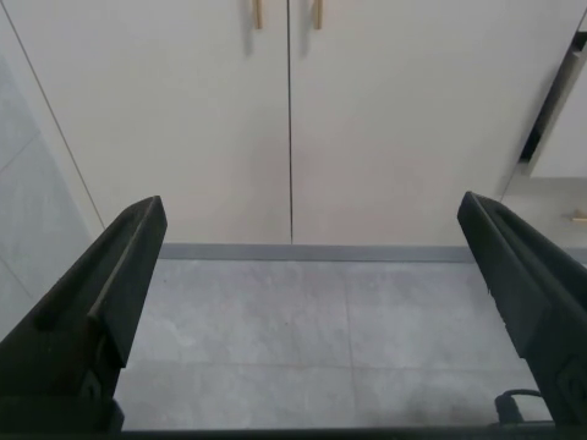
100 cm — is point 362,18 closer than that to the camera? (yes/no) yes
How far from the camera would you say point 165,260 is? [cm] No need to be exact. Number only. 101
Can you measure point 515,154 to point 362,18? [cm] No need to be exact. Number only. 39
